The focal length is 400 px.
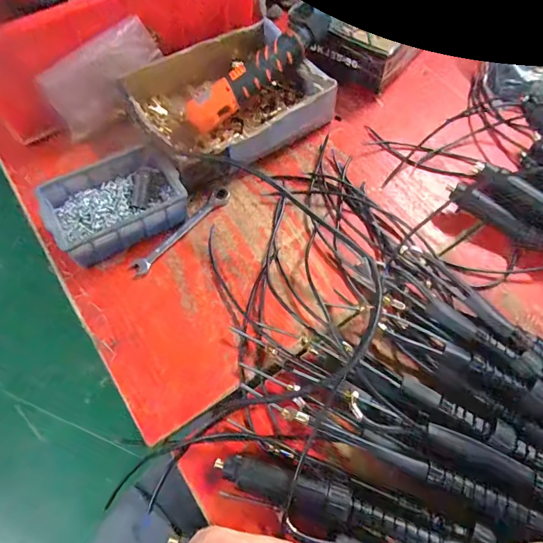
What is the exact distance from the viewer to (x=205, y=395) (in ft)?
1.310

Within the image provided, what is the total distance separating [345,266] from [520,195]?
216 mm

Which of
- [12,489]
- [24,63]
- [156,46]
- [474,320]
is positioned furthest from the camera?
[12,489]

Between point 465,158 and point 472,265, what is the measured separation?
0.563 feet

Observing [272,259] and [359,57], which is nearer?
[272,259]

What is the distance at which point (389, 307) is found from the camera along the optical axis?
41.9 centimetres

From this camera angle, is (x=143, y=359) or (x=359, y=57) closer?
(x=143, y=359)

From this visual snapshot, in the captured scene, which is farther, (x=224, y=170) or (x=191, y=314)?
(x=224, y=170)

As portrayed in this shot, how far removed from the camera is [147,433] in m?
0.383

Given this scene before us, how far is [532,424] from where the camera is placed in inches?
13.59

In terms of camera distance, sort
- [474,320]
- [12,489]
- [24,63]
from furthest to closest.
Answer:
[12,489] → [24,63] → [474,320]

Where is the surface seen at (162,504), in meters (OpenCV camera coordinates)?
(-0.108, 0.230, 0.398)

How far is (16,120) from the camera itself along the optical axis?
0.499m

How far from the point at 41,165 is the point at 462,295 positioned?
1.804 feet

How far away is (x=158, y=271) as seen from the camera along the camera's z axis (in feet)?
1.501

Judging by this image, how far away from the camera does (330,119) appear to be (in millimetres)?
563

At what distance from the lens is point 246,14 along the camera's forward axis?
60.9cm

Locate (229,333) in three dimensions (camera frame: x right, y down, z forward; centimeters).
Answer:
(-4.4, 6.6, 42.6)

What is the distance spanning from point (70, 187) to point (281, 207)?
0.811ft

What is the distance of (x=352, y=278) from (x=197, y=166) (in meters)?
0.224

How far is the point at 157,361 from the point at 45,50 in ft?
1.207

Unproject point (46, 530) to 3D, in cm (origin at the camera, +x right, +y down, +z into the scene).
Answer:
(-63.2, 72.7, 113.1)

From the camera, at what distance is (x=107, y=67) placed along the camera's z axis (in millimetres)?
511
